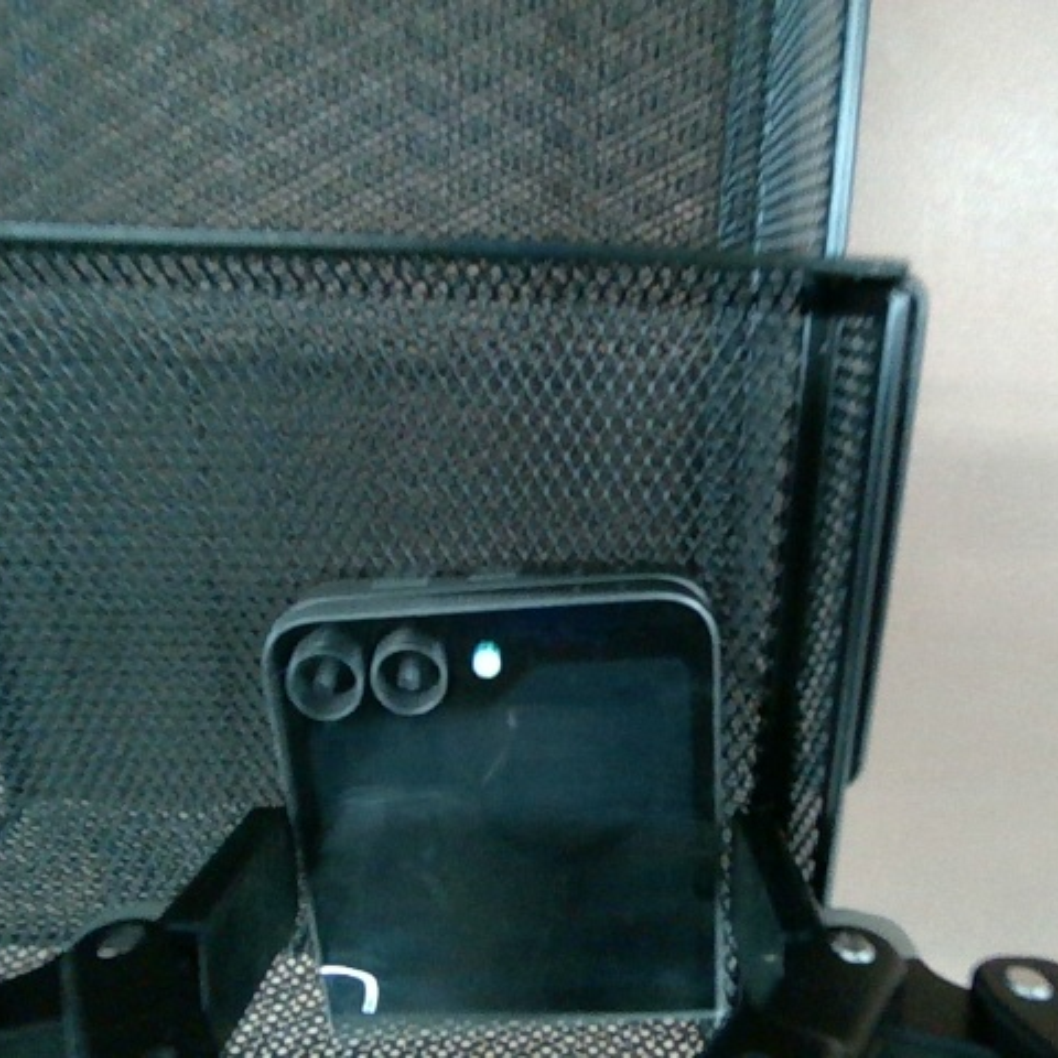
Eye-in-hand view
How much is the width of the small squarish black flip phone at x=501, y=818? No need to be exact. 7cm
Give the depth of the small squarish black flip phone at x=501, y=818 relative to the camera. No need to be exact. 14cm
